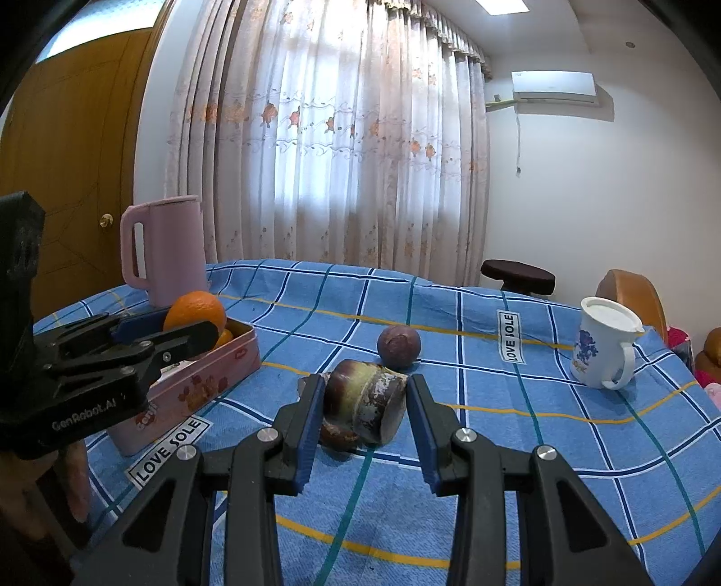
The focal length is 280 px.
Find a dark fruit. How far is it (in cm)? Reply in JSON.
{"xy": [399, 342], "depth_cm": 29.9}
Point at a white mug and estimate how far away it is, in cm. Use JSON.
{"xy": [599, 318], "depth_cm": 24.3}
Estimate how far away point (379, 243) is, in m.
1.55
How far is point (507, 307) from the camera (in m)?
0.38
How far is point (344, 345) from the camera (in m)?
0.35
